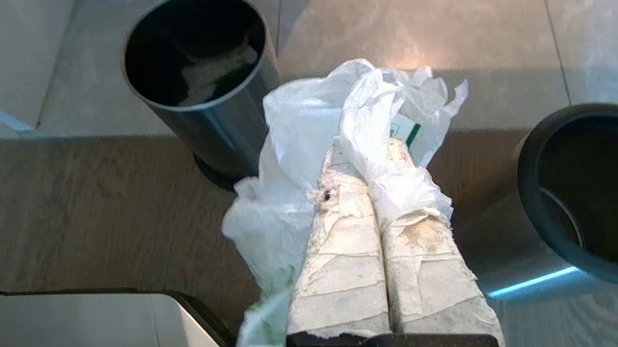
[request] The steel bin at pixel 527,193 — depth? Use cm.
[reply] 42.6 cm.
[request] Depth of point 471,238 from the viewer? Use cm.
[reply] 60.8 cm.
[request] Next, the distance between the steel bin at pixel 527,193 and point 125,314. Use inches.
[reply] 18.8 in.
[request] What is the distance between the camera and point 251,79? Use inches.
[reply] 20.4 in.
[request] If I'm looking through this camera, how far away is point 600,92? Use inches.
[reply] 30.5 in.
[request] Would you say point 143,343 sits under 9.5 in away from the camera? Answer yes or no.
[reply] No.
